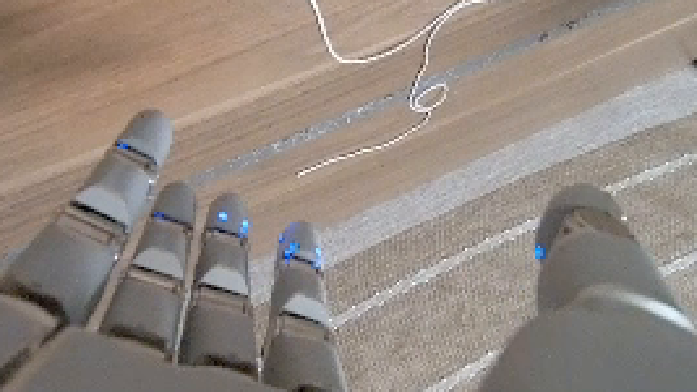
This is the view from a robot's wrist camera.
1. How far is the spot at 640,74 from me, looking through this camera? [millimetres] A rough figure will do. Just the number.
765
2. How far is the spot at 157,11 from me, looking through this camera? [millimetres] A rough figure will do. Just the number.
234
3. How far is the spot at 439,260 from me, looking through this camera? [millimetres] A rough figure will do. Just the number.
668
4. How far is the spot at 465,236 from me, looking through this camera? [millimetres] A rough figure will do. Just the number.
687
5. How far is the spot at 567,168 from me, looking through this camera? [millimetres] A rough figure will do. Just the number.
748
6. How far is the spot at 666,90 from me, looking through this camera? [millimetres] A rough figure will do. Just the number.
819
